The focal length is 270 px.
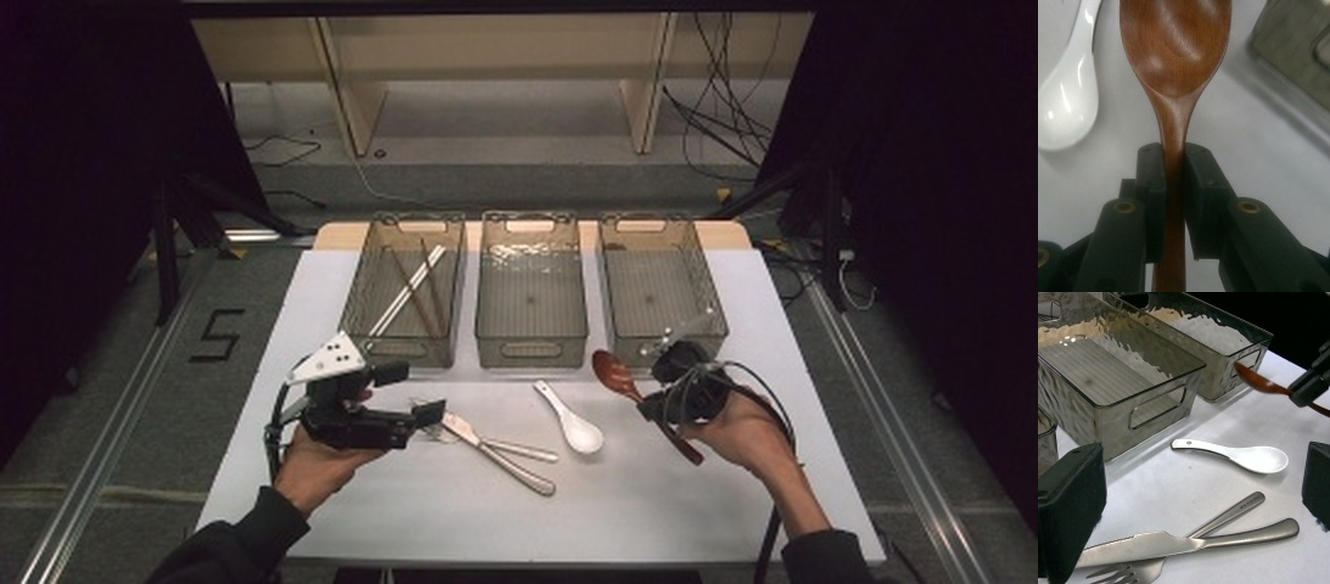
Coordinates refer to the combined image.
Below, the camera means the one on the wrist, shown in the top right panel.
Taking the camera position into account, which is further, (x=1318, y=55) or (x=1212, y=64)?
(x=1318, y=55)

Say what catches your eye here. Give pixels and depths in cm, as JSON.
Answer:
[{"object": "brown wooden spoon", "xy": [1174, 49], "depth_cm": 8.0}]

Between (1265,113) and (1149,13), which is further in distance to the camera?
(1265,113)

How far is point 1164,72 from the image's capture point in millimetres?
81

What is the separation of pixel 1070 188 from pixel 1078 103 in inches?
2.08

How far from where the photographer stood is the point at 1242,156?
0.558 ft

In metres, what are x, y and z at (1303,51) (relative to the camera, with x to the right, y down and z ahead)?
(0.063, -0.050, 0.150)

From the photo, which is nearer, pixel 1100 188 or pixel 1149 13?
pixel 1149 13

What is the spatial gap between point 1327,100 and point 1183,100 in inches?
4.71

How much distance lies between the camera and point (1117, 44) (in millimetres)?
176

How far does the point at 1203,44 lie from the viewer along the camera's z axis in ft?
0.270

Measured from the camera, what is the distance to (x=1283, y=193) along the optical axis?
6.61 inches

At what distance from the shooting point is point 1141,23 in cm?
7.8

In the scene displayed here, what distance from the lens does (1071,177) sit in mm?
160

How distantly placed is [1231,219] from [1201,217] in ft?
0.034

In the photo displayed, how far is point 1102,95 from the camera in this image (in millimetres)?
170

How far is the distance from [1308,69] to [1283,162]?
5.5 cm

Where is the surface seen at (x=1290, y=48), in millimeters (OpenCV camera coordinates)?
(58, -54, 154)
